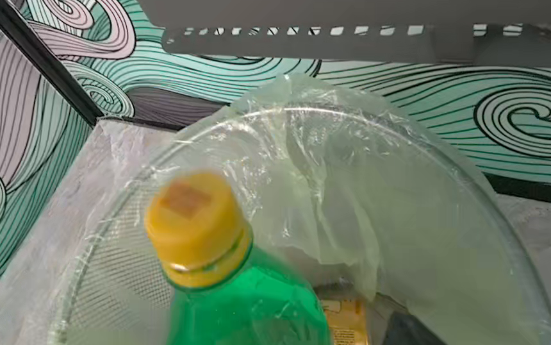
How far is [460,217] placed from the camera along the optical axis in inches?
10.30

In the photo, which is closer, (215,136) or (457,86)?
(215,136)

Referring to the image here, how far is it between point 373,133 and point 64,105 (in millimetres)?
704

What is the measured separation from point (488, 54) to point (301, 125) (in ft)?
0.39

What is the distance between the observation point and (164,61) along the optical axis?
622mm

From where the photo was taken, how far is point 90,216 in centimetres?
69.9

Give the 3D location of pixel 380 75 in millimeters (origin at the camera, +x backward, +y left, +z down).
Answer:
(-500, -111, -102)

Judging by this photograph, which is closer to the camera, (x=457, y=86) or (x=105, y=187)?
(x=457, y=86)

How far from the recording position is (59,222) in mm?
711

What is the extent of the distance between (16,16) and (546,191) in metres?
0.77

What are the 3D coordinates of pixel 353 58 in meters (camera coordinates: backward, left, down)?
(-0.253, -0.043, -0.062)

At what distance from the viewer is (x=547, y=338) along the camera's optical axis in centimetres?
21.1

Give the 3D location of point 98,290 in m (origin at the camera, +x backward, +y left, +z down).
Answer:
(-0.297, 0.122, 0.076)

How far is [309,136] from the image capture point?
0.31m

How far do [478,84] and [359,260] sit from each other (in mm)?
214

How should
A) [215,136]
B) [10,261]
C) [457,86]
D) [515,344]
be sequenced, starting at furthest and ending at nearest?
[10,261]
[457,86]
[215,136]
[515,344]

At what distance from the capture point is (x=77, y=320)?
0.916 feet

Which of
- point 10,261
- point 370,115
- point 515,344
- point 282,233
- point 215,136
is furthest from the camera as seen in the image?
point 10,261

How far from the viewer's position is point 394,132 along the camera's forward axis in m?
0.28

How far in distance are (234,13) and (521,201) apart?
407 millimetres

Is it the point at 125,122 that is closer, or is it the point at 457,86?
the point at 457,86

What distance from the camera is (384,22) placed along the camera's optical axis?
221 millimetres
